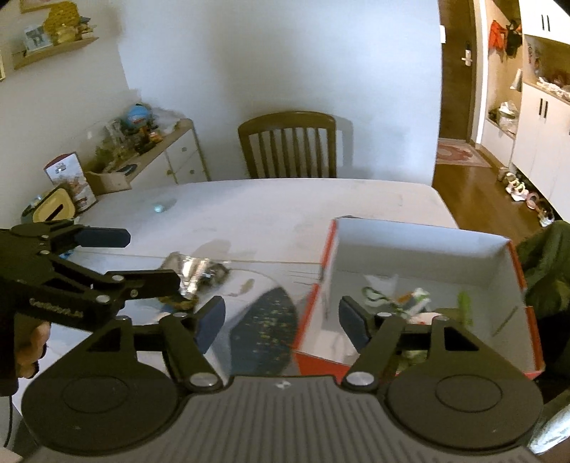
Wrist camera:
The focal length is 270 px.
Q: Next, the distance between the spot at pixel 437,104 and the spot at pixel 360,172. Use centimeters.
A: Roughly 55.5 cm
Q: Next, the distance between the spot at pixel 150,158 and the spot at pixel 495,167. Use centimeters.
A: Roughly 284.4 cm
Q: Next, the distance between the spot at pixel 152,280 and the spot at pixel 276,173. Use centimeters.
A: Roughly 116.6 cm
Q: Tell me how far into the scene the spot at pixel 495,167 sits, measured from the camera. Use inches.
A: Roughly 76.5 in
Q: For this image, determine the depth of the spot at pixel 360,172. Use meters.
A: Roughly 1.332 m
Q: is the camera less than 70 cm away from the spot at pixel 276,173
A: No
